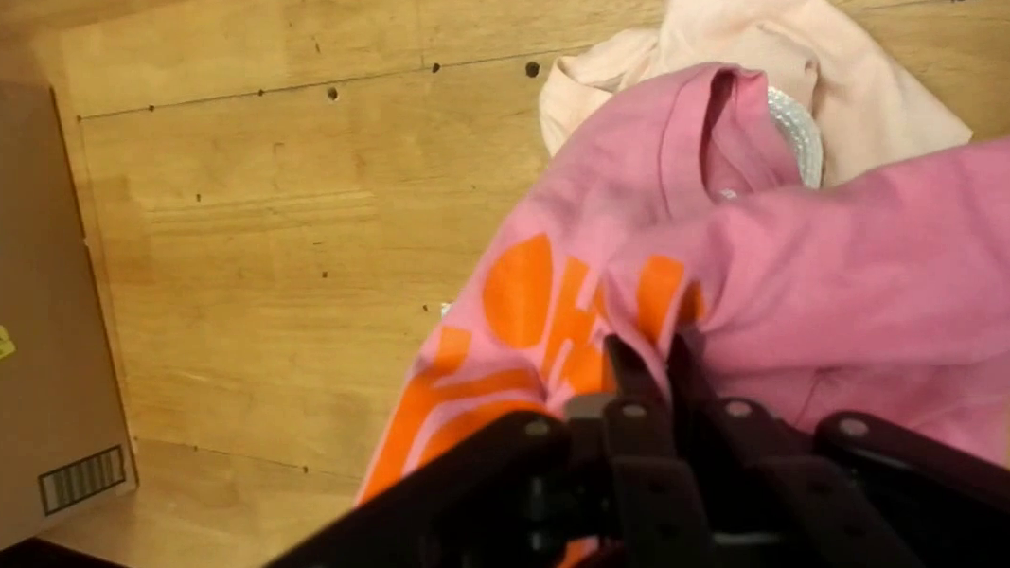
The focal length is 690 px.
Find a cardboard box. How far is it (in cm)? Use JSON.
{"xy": [8, 320], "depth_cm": 59.1}
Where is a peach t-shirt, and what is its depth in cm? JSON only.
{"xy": [859, 84], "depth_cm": 33.3}
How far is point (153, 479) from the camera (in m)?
0.68
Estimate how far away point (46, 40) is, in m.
0.63
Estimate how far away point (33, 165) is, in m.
0.62
